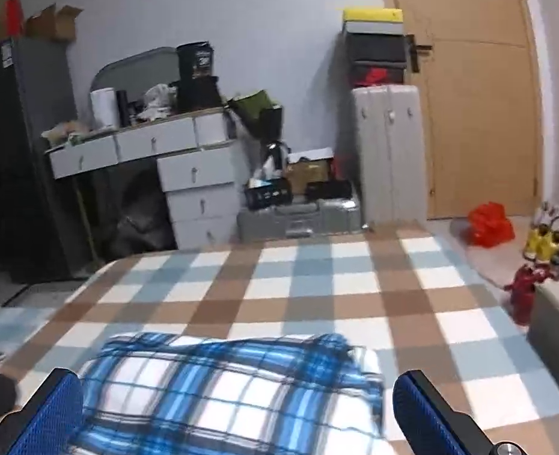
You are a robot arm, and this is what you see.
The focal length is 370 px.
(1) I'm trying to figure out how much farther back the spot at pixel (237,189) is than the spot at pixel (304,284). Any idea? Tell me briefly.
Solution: Something like 1.00m.
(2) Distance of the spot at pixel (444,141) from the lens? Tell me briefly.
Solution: 1.78m, roughly.
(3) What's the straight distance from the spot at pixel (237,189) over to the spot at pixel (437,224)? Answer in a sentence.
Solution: That's roughly 1.04m.
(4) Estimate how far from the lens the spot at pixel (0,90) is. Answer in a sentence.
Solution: I'd estimate 1.32m.
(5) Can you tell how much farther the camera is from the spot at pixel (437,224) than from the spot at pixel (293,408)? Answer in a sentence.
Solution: The gap is 1.60m.
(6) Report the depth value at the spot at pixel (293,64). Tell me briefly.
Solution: Somewhere near 1.71m.
